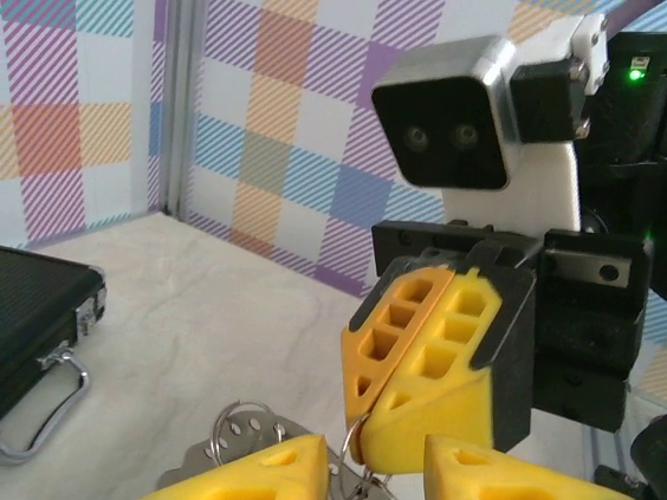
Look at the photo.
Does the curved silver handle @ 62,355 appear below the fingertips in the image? no
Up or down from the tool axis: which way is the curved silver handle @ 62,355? down
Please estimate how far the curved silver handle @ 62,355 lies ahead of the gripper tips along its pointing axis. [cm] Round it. 27cm
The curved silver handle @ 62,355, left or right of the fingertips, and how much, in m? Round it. left 0.27m
